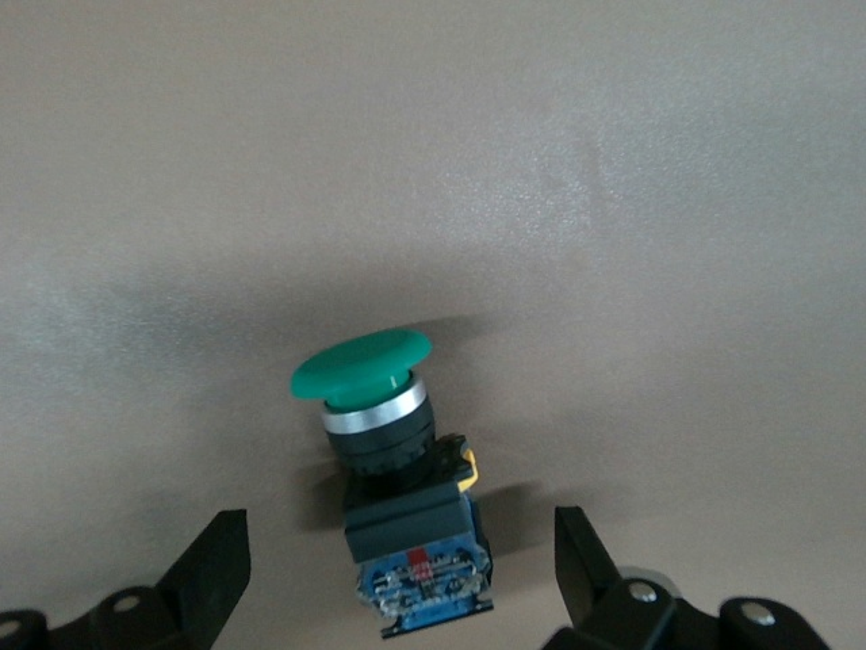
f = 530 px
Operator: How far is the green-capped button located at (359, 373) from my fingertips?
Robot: The green-capped button located at (359, 373) lies roughly 58 millimeters from the fingertips.
